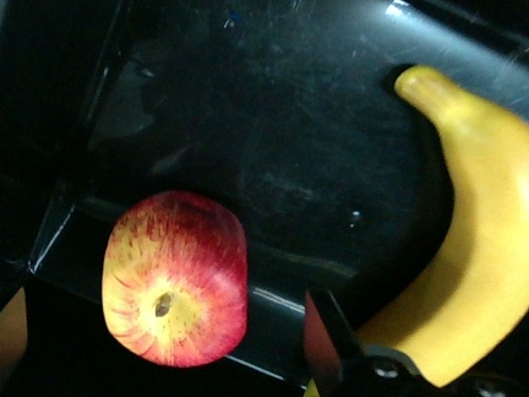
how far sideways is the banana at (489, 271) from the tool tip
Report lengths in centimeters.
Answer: Taken left-right from the claw, the banana at (489, 271) is located 13.7 cm right.
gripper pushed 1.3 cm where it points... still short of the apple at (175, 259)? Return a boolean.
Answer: True
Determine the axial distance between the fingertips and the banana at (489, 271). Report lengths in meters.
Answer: Along the gripper's pointing direction, the banana at (489, 271) lies ahead of the fingertips by 0.038 m.
